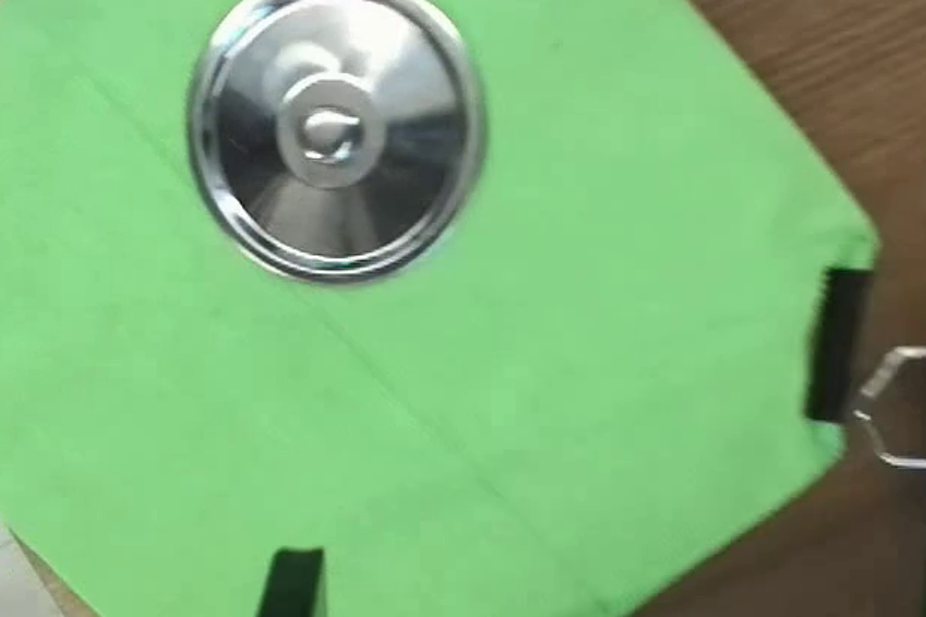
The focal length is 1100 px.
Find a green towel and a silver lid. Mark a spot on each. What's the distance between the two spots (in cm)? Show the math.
Green towel: at (499, 422), depth ≈ 37.8 cm
Silver lid: at (333, 85), depth ≈ 34.7 cm
Difference across the image ≈ 11.8 cm
Depth difference = 37.8 - 34.7 = 3.1 cm
Straight-line distance = √(difference across the image² + depth difference²) = √(11.8² + 3.1²) = 12.2 cm
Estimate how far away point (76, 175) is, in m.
0.374
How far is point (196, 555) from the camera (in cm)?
41.5
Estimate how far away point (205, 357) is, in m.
0.389
